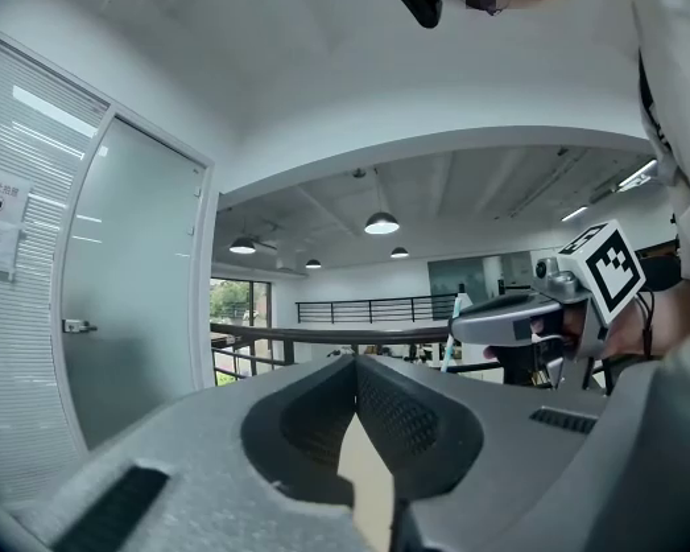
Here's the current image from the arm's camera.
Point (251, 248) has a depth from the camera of 12 feet.
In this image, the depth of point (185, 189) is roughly 4 feet.
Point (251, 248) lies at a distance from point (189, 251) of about 8 feet.
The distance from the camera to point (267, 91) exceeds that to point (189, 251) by 1 foot.
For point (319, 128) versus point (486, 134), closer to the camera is point (486, 134).
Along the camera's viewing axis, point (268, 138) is 5 feet out.
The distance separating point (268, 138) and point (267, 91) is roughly 3 feet.
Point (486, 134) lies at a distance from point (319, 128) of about 4 feet.
